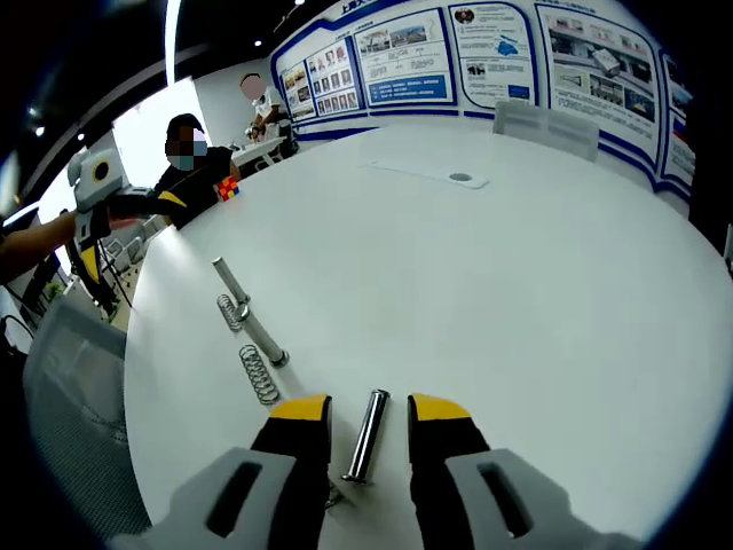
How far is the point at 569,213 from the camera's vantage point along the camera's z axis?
0.828ft

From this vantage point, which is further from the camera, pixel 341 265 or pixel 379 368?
pixel 341 265

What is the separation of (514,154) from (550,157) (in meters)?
0.132

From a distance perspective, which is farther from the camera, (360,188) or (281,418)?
(360,188)

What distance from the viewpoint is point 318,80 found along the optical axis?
2.495 metres

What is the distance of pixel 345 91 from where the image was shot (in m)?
2.369

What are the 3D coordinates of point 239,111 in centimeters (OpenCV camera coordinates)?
(-238.3, -311.8, 309.0)

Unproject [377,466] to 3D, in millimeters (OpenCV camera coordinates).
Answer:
(4, 103, 106)

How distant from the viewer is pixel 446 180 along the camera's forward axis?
368 millimetres

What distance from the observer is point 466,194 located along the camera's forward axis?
0.321 m

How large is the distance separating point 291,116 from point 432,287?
4750 millimetres

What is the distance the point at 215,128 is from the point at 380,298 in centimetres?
478.9

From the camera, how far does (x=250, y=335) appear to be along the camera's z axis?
141 millimetres

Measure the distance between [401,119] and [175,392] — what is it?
2790mm

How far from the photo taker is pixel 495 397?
0.123 m

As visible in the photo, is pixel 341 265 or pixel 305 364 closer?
pixel 305 364

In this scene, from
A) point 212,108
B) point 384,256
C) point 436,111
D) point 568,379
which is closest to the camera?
point 568,379

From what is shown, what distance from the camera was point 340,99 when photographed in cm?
251.5

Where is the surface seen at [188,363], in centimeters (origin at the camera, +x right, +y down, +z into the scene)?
(-17.8, 7.9, 17.7)

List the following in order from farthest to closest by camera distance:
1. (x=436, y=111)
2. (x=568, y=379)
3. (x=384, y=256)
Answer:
(x=436, y=111) > (x=384, y=256) > (x=568, y=379)

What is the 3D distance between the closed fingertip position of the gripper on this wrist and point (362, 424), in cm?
2.5

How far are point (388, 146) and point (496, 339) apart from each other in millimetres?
647

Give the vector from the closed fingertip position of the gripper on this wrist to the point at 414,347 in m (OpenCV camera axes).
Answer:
(0.026, -0.017, 0.036)

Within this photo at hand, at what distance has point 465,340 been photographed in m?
0.157

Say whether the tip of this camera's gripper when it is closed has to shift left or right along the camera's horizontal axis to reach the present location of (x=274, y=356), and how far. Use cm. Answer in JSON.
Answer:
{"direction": "left", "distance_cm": 7.4}

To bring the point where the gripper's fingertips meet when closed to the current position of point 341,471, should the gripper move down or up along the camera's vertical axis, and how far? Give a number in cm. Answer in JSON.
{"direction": "down", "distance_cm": 4.5}

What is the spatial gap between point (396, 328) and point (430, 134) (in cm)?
78.3
